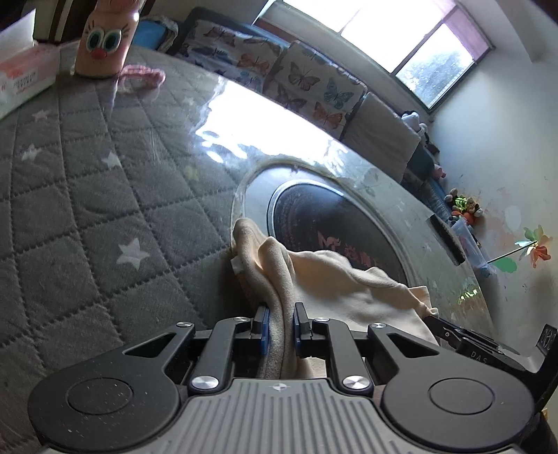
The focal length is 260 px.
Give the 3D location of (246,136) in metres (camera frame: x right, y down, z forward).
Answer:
(-0.050, -0.155, 0.343)

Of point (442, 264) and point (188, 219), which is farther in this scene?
point (442, 264)

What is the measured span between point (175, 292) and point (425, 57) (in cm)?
318.1

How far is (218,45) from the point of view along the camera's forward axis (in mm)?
1214

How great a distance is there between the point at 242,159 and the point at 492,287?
6.112ft

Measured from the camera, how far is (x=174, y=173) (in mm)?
226

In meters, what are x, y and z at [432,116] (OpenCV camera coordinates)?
(1.747, -1.494, 2.369)

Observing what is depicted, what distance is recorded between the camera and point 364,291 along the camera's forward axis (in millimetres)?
248

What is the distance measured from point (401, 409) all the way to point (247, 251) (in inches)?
5.98

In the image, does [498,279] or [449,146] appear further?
[449,146]

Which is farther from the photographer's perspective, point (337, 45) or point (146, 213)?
point (337, 45)

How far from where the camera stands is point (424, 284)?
388 mm

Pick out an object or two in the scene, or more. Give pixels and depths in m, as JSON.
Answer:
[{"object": "dark round hotplate", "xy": [324, 224], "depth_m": 0.321}, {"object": "table", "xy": [87, 196], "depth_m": 0.161}, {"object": "cream garment", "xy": [335, 279], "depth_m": 0.228}]

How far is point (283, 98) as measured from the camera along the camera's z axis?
1.501 metres

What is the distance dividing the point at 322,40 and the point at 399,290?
8.279 ft

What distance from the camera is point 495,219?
59.06 inches

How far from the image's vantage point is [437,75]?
6.774ft

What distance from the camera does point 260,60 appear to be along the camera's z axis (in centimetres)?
134.6
